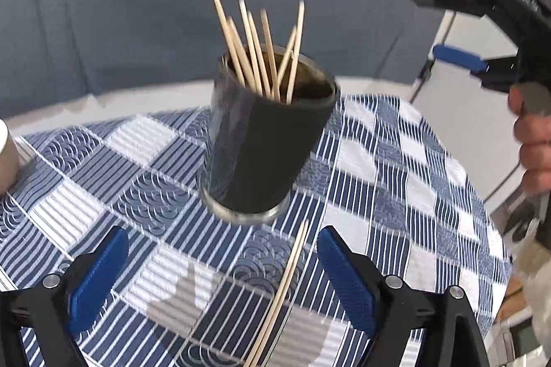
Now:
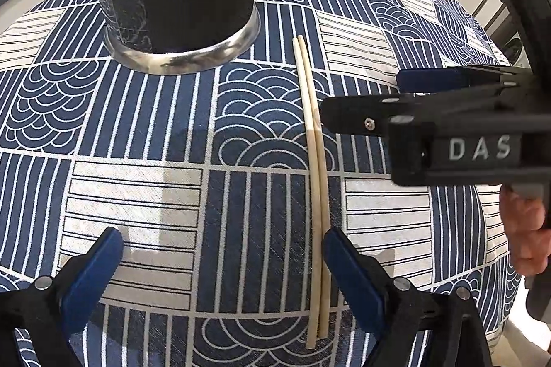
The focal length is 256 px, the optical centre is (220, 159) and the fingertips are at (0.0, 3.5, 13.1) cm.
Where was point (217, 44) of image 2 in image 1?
[257, 213]
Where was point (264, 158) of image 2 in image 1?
[254, 285]
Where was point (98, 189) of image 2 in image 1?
[168, 264]
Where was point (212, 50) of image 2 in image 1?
[253, 215]
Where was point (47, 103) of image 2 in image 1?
[152, 202]
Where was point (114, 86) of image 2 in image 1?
[195, 215]
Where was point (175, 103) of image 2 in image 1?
[222, 239]
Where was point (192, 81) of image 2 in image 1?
[235, 230]
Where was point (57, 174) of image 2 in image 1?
[148, 247]
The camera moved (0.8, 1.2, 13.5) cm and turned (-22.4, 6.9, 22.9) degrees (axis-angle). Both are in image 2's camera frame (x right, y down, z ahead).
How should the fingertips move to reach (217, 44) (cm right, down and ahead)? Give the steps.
Same point in image 1: (257, 213)
Lens distortion: too large to triangulate
Estimated depth ~ 14.7 cm
Right of the camera ~ -0.2 cm
Down from the camera ~ -7.1 cm
From the fingertips = (right, down, depth) - fingertips = (-0.2, -7.1, 14.7) - (0.0, 3.5, 13.1) = (-0.2, -10.6, 1.6) cm
Would closing now pinch that exact spot? no
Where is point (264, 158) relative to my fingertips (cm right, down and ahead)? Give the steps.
Same point in image 1: (254, 285)
Lens distortion: too large to triangulate
Estimated depth ~ 13.3 cm
Right of the camera = (x - centre x) * depth / focal length = (264 - 220) * 13.3 / 256 = 2.3 cm
Down from the camera = (y - centre y) * depth / focal length = (158 - 159) * 13.3 / 256 = -0.1 cm
From the fingertips = (right, down, depth) - fingertips = (2.3, -0.1, 13.3) - (0.0, 3.5, 13.1) = (2.3, -3.6, 0.2) cm
Would closing now pinch that exact spot? no
